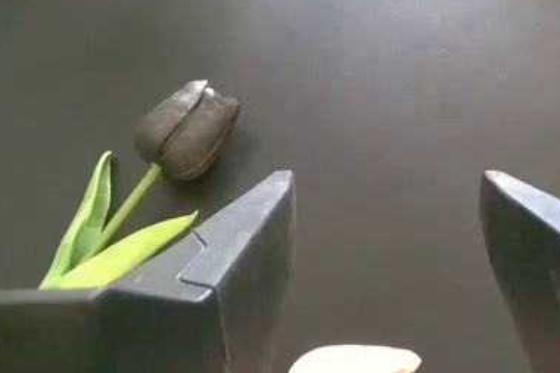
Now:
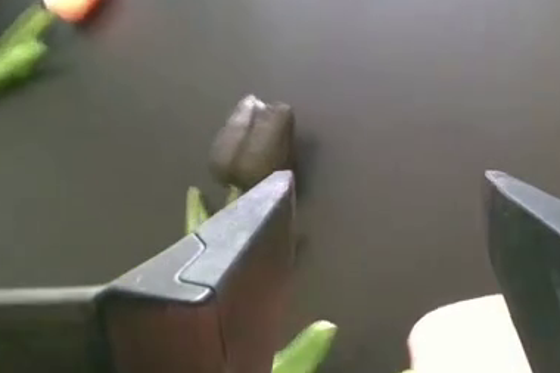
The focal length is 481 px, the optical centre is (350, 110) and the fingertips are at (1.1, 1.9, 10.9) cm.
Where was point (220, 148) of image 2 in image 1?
[154, 122]
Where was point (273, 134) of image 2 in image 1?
[216, 124]
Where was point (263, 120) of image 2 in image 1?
[207, 107]
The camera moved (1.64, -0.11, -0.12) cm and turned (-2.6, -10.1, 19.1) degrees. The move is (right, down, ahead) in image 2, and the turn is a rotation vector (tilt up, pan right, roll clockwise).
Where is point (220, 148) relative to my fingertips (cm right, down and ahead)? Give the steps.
Match in image 1: (154, 122)
Lens distortion: small
Corrected for the turn = (154, 122) rotated by (2.6, 10.1, -19.1) degrees = (256, 147)
Parallax in x = 256 − 220 = 36 px
Pixels from centre = 256 − 350 = -94 px
Depth = (focal length × move right − pixels from centre × move ahead) ÷ parallax = (481 × 1.64 − (-94) × (-0.12)) ÷ 36 = (788.84 − 11.28) ÷ 36 = 777.56 ÷ 36 = 21.6 cm
Right of the camera = (x − centre x) × depth ÷ focal length = (220 − 350) × 21.6 ÷ 481 = -5.8 cm
Down from the camera = (y − centre y) × depth ÷ focal length = (148 − 110) × 21.6 ÷ 481 = 1.7 cm
Offset = (right, down, depth) − fingertips = (-5.8, 1.7, 21.6) − (1.1, 1.9, 10.9) = (-6.9, -0.2, 10.7) cm
Between the fingers? no
